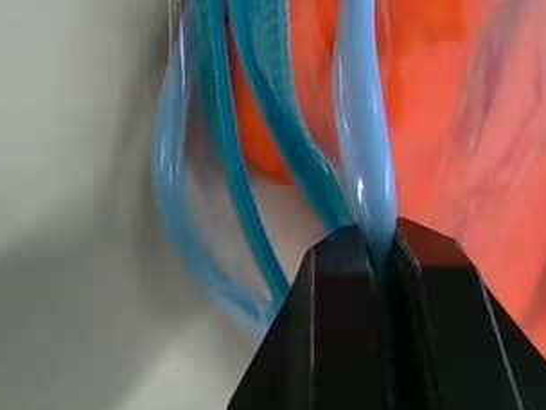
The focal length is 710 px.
Operator: Answer this for the image: the point at 33,216 closer to the camera than the point at 383,274? Return a boolean.
Robot: False
Operator: Distance, the point at 331,168 to the point at 135,389?
Robot: 60 millimetres
Operator: How far from the camera would you say the point at 92,51 is?
Robot: 137 millimetres
Operator: Which is nearer to us in this shot, the point at 421,288 or the point at 135,389?
Robot: The point at 421,288
Operator: Quick one: depth of the point at 331,168?
Robot: 95 millimetres
